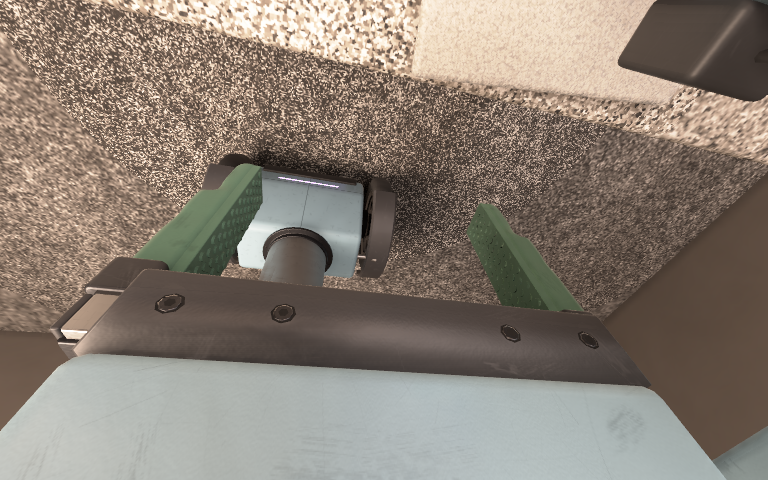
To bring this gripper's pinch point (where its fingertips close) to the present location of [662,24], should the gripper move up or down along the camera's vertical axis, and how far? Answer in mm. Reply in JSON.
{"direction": "up", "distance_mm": 54}

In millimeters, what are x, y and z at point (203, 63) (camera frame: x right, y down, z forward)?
(-528, -516, 845)

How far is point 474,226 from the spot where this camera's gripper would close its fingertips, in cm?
5.6

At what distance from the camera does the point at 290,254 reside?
0.724 meters

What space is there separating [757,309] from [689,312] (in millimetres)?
235

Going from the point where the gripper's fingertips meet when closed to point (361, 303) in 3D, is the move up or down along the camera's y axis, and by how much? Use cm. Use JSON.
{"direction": "down", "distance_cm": 3.4}

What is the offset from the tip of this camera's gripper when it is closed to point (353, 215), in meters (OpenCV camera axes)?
(-0.086, -0.053, 0.711)

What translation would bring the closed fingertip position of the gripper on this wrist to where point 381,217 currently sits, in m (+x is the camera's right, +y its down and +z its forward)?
(-0.002, -0.047, 0.706)

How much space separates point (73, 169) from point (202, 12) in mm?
1231

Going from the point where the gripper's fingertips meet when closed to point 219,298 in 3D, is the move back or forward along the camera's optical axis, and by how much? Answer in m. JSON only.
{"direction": "back", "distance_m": 0.094}

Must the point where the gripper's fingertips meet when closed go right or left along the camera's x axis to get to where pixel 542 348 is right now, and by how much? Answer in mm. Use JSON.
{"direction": "right", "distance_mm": 41}

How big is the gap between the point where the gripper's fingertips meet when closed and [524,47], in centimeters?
21.2

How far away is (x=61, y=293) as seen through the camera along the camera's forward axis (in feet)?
4.503

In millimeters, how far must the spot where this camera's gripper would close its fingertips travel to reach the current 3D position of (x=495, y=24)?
200

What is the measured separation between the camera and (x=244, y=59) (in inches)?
33.31

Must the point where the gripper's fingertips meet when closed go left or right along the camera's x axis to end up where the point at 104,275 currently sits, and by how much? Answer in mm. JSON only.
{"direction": "left", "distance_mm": 60}

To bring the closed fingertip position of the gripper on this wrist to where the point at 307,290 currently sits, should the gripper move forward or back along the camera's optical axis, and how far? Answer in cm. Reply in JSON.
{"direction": "back", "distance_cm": 8.7}

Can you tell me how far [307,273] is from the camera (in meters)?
0.701

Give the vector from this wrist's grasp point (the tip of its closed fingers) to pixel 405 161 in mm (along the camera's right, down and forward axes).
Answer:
(86, -273, 927)

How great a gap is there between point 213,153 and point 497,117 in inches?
39.26
